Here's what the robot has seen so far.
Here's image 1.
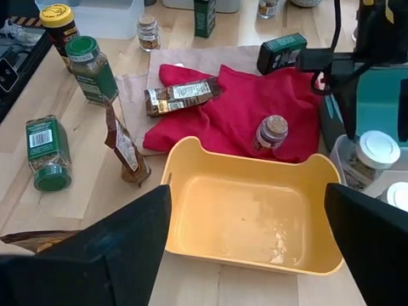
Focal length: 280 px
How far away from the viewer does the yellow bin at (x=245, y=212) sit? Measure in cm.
37.8 cm
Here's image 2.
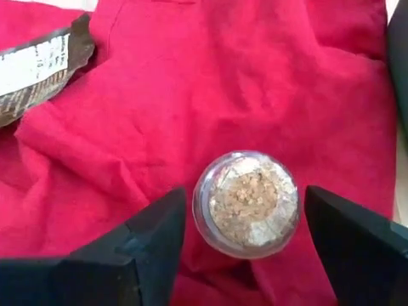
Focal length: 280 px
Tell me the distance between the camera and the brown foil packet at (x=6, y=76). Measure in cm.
17.2 cm
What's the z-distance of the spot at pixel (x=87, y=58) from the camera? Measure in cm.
16.8 cm
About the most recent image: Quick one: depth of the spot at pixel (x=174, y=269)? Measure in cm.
8.6 cm
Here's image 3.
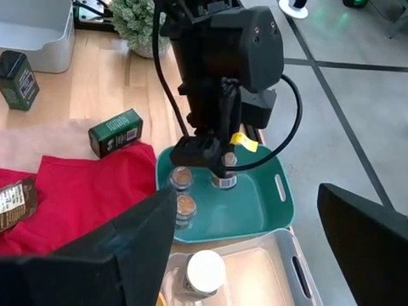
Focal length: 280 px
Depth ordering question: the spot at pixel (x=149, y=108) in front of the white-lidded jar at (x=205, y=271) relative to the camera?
no
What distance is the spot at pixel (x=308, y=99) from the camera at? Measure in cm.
229.9 cm
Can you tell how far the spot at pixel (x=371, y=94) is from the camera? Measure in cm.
257.1 cm
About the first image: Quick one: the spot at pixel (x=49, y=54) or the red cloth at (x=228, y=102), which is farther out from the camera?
the spot at pixel (x=49, y=54)
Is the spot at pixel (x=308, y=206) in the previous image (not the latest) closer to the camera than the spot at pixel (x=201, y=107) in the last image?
yes
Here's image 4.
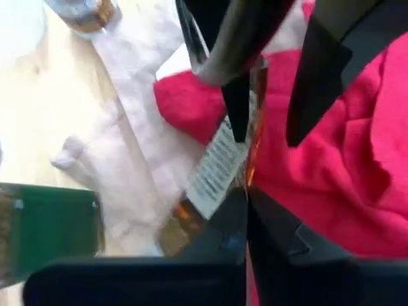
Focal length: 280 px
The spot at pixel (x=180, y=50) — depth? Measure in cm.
19.5 cm
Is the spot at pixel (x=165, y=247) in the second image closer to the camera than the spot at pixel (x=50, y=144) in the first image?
yes
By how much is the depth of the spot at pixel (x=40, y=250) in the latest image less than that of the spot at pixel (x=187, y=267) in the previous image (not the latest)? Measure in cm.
18.6 cm
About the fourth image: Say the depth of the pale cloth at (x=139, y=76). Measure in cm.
19.6 cm
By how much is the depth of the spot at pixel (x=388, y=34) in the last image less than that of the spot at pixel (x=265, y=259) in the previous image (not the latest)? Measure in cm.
38.2 cm
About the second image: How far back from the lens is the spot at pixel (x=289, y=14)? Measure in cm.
16.5 cm
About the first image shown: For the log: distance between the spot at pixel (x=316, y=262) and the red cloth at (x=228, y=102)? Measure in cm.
26.9 cm
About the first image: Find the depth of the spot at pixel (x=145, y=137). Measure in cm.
40.9 cm
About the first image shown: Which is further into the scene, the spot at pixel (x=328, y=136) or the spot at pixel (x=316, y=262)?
the spot at pixel (x=328, y=136)
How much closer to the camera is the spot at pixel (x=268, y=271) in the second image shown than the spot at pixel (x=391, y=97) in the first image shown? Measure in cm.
35.3 cm
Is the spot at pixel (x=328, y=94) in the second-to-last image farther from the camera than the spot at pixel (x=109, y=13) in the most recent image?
yes
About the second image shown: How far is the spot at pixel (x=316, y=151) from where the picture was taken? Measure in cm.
14.8 cm
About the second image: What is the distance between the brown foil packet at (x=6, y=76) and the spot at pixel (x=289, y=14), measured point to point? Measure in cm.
17.6 cm
